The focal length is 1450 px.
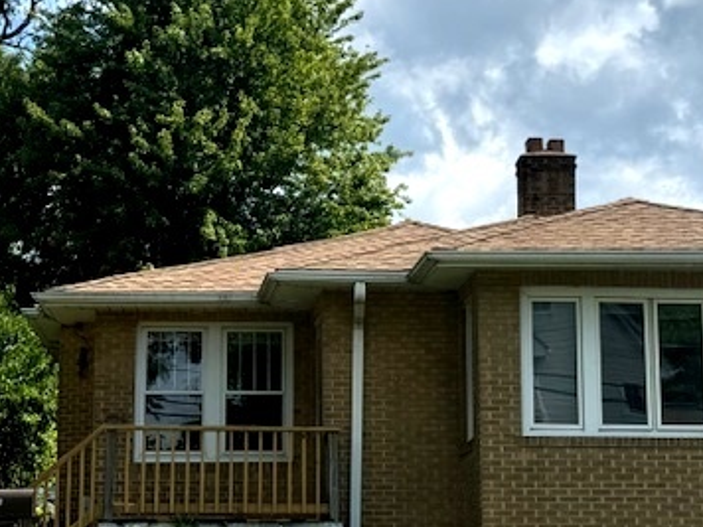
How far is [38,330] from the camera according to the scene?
19304 mm

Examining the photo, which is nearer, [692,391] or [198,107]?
[692,391]

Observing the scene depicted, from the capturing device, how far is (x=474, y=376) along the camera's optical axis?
47.8ft

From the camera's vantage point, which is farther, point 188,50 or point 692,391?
point 188,50

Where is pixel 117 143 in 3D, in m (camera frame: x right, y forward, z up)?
(-4.63, 28.80, 2.38)

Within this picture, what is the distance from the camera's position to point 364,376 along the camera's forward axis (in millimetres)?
15459

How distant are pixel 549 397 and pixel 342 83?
61.1 ft

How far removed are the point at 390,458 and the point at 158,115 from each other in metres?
14.7

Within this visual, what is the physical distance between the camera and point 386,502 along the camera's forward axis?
15.3m

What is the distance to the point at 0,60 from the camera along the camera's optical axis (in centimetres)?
3457

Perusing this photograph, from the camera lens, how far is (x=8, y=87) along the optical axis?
100.0 feet

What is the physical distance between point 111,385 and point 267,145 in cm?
1346

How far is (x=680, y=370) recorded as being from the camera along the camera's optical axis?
14.2 meters

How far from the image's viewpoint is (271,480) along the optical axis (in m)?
15.8

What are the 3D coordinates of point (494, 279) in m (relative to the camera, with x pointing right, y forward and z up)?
(1.39, 14.13, -0.15)

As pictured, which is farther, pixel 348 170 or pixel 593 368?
pixel 348 170

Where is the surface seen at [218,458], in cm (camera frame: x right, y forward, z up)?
(-140, 1521, -205)

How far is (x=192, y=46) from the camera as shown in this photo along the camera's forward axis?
29355 millimetres

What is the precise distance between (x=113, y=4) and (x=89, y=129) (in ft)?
10.00

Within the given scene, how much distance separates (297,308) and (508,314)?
10.7 ft

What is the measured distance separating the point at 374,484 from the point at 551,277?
3.02 metres
